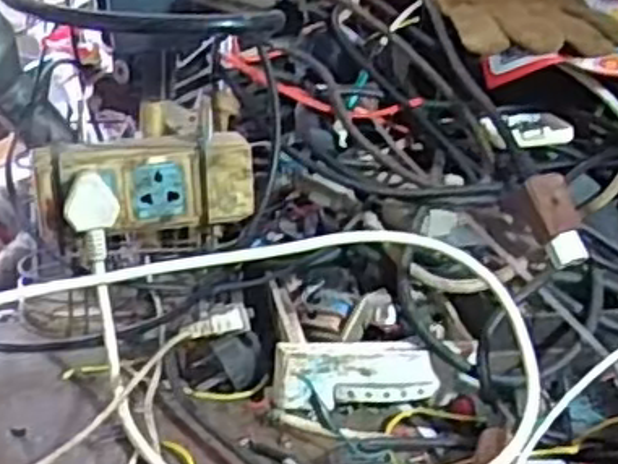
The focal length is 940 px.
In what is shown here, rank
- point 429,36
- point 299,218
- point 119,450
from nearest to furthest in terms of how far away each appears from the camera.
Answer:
point 119,450
point 299,218
point 429,36

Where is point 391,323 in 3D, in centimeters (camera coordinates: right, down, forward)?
(5.4, 6.0, 62.2)

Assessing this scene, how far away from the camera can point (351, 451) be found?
1.809 ft

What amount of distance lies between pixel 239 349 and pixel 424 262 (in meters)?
0.145

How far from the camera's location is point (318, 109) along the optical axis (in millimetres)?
681

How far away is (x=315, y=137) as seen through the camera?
0.664 meters

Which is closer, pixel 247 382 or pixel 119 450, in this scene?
pixel 119 450

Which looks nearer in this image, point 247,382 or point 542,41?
point 247,382

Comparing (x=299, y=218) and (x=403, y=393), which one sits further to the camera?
(x=299, y=218)

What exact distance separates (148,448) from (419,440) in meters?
0.161

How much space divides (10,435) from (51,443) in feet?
0.087

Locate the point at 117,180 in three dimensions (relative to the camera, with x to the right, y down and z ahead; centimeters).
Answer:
(-11.7, -3.1, 57.8)

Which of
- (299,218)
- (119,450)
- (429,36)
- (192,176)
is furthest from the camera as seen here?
(429,36)

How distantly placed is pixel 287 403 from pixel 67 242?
169mm

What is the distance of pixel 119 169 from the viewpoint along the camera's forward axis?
576mm

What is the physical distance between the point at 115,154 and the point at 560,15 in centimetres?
41.9

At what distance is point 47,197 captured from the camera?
0.571 m

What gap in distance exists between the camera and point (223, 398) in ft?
1.969

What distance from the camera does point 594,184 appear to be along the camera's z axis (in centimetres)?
76.5

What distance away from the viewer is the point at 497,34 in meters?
0.762

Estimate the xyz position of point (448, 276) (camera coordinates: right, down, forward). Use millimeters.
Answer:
(95, 30, 642)

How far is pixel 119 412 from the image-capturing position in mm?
550

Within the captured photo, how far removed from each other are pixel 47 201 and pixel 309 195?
0.625ft
